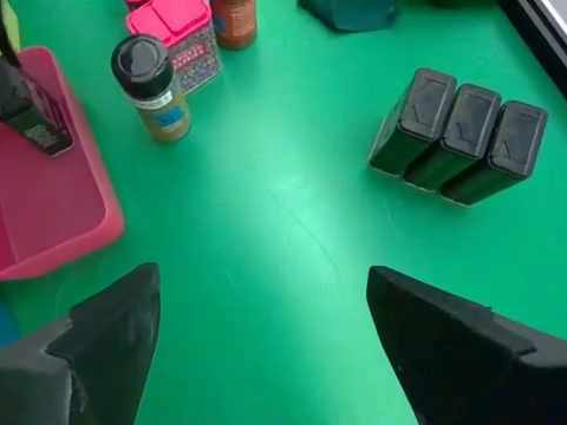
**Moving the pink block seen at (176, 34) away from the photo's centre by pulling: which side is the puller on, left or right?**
left

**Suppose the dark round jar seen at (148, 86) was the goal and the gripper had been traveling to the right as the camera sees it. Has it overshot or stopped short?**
overshot

